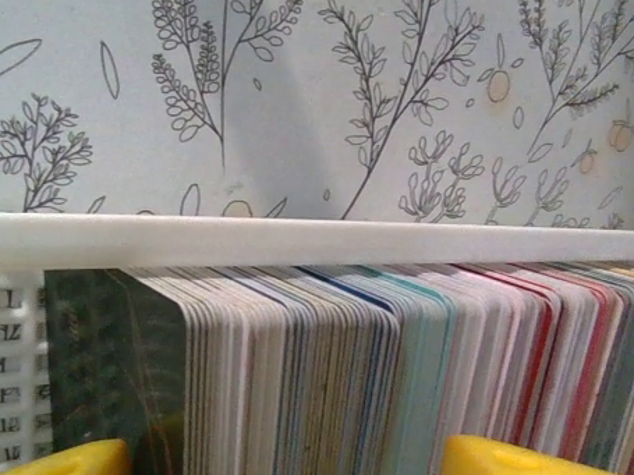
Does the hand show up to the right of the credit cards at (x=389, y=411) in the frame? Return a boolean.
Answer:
false
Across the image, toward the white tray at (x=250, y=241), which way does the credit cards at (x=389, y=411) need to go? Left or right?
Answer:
left
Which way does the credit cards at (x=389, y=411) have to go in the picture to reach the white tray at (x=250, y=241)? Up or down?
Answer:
up
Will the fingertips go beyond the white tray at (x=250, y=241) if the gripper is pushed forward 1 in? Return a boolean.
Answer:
true
